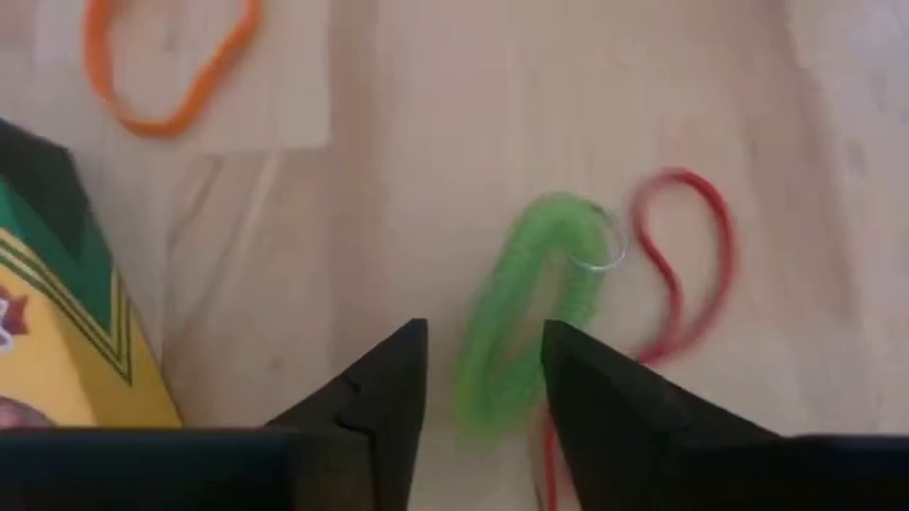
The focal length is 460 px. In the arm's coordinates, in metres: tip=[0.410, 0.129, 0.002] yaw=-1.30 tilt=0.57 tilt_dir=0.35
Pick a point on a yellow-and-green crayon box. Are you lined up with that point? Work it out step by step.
Yellow-and-green crayon box: at (80, 376)
Where the gripper would land: (493, 337)
Gap right in the picture ≈ -0.089 m
Gap up in the picture ≈ -0.010 m
Picture right, in the arm's axes = (cos(yaw), sin(yaw)) = (cos(-1.30), sin(-1.30)) = (0.267, -0.964)
Picture up, in the arm's axes = (-sin(yaw), cos(yaw)) = (0.964, 0.267)
Move = gap right * picture right + gap up * picture up = -0.089 * (0.267, -0.964) + (-0.010) * (0.964, 0.267) = (-0.033, 0.083) m
New position = tip + move = (0.410, 0.129) + (-0.033, 0.083) = (0.377, 0.212) m
Distance to move = sqrt((-0.033)^2 + 0.083^2) = 0.089 m
Lined up (within 0.02 m)? 0.089 >= 0.02, so no
